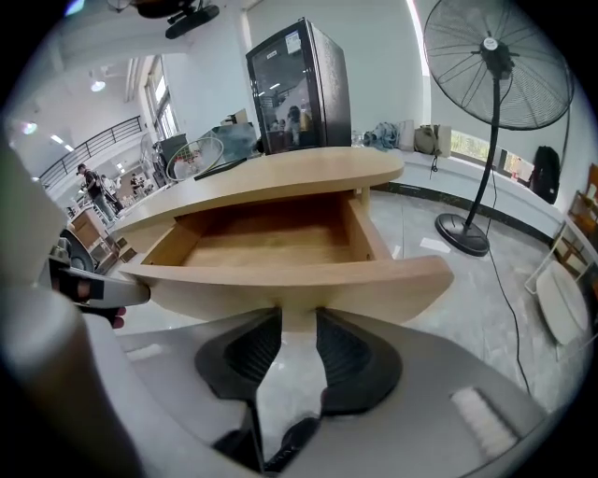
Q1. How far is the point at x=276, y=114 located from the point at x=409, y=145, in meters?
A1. 1.012m

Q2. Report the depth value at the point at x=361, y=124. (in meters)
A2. 1.069m

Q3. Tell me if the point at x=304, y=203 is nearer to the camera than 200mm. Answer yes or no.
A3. no

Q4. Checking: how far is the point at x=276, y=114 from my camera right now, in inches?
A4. 22.2in

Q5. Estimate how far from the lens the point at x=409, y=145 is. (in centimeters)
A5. 80.1cm

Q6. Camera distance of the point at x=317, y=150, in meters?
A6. 0.455m

